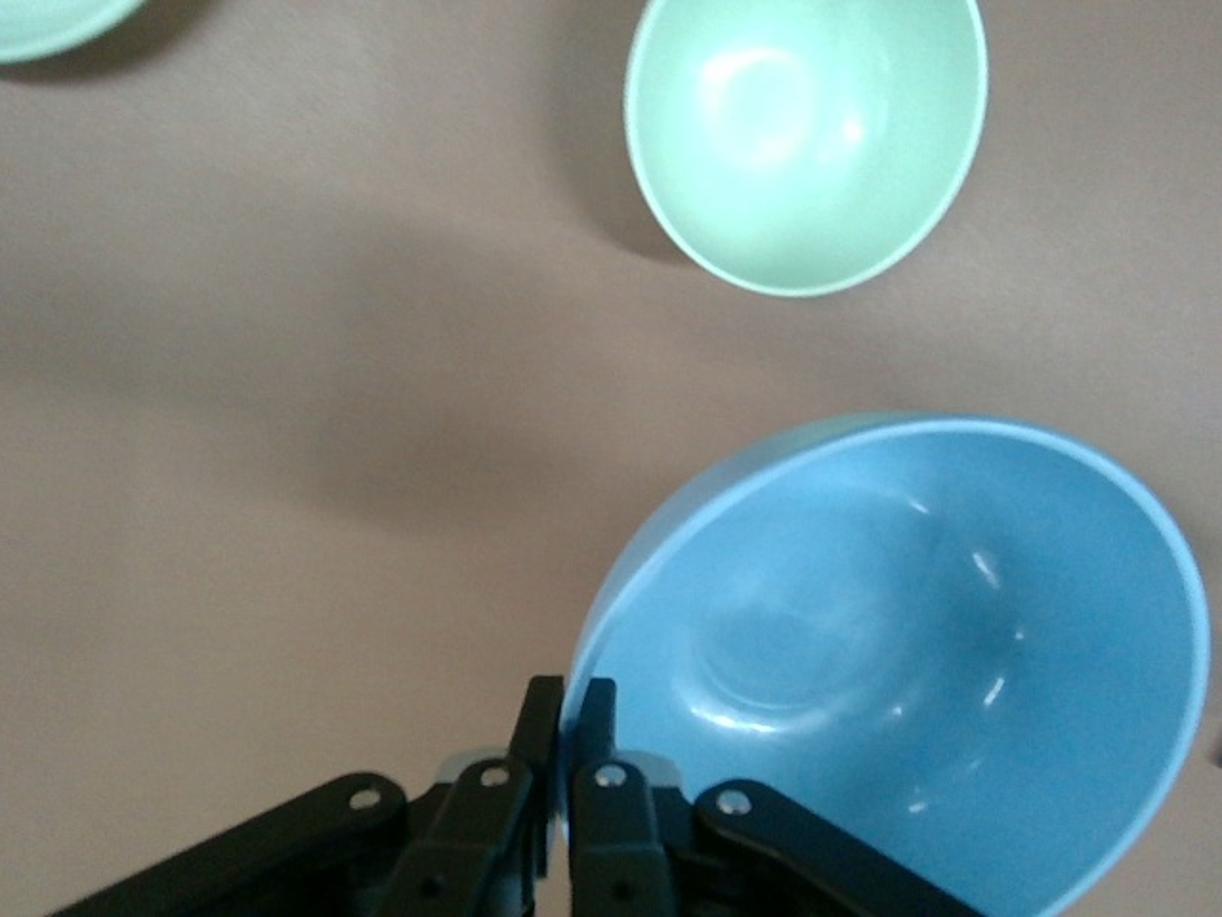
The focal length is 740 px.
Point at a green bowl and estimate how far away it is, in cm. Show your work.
Position in the image: (804, 132)
Opposite edges: (629, 148), (976, 148)
Span in pixels = 976 − 629 = 347 px
True span ≈ 13.3 cm
Distance from the camera = focal length × true span ÷ span in pixels = 740 × 13.3 ÷ 347 = 28.4 cm
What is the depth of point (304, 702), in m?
0.395
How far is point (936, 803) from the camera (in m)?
0.184
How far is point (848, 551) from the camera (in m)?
0.183
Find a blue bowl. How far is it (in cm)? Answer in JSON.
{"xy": [930, 625], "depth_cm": 18.9}
